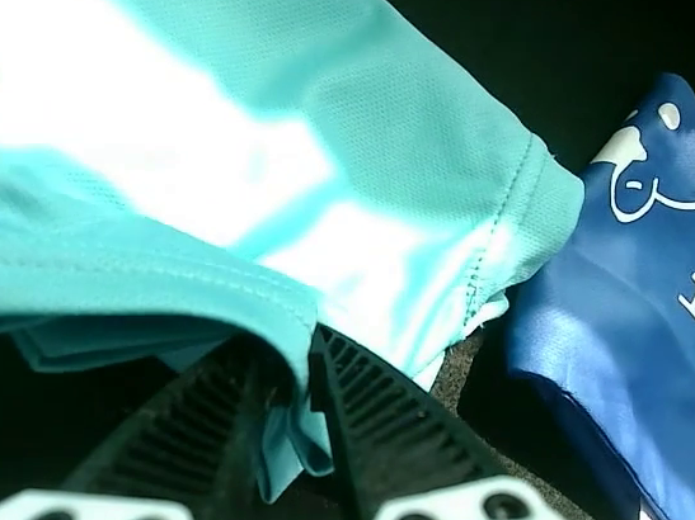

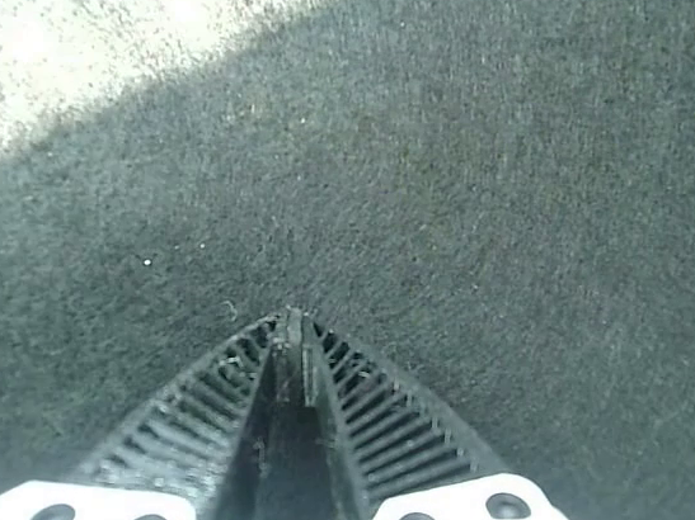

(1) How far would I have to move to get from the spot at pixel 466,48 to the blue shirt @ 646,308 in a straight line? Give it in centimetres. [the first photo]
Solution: 12 cm
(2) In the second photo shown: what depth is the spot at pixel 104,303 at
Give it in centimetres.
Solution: 13 cm
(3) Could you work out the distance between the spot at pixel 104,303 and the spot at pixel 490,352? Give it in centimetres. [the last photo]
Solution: 9 cm
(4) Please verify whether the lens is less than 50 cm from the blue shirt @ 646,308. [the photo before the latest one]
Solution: yes
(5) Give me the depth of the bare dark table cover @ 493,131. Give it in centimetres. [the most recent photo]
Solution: 14 cm
